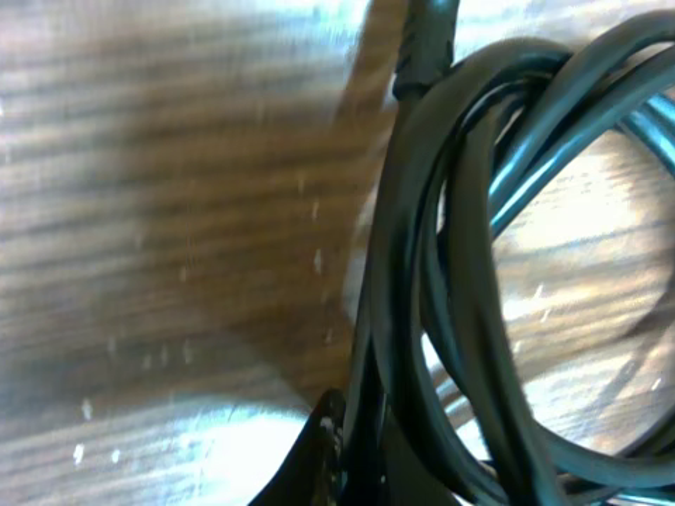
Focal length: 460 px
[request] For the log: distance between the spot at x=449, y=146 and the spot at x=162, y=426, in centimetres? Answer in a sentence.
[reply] The distance is about 7.8 cm.
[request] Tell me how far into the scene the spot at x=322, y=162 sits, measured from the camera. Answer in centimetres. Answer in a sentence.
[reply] Its depth is about 8.2 cm.
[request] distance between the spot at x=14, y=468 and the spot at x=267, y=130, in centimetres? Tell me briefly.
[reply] Just about 8.4 cm.
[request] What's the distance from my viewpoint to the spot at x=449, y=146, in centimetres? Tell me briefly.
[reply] Roughly 7.0 cm.
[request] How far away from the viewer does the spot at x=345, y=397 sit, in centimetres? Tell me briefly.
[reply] Somewhere near 8.9 cm.
